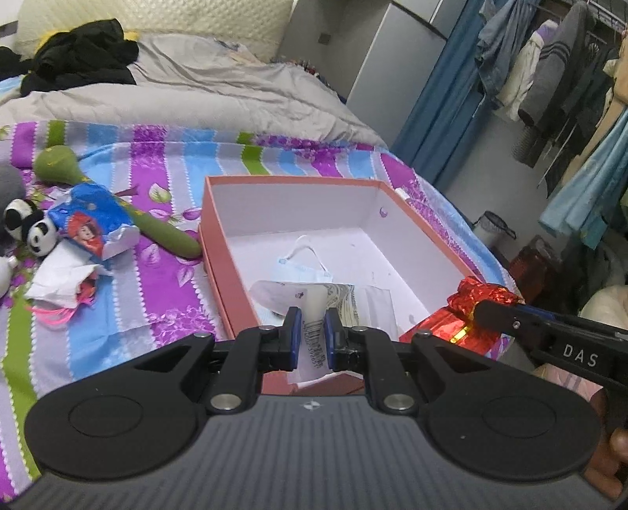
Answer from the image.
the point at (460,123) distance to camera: 1.9 meters
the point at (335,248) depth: 0.5 meters
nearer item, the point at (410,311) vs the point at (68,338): the point at (68,338)
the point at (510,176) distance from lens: 1.8 meters
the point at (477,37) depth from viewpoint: 1.6 meters
